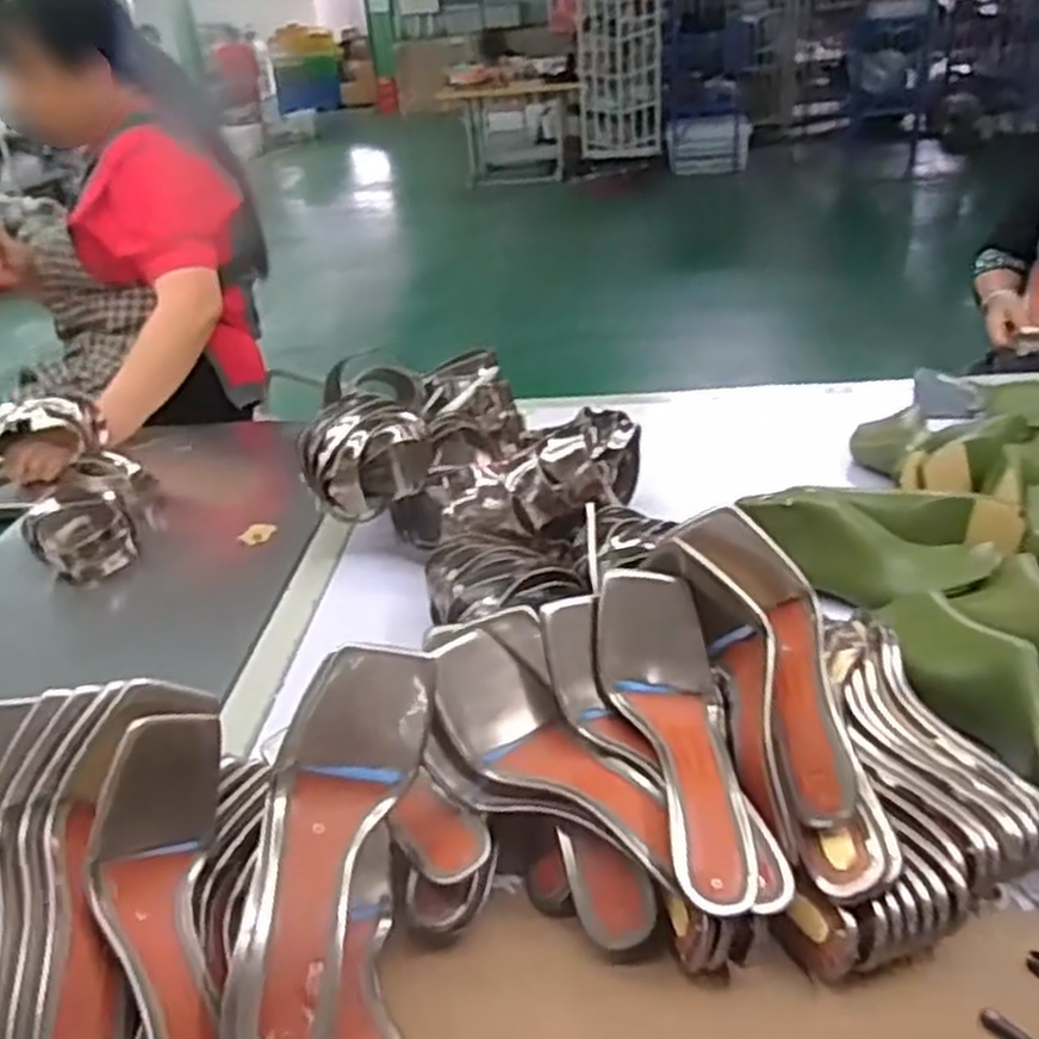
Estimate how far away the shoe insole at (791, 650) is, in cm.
60.0
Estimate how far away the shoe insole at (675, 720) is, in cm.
56.8
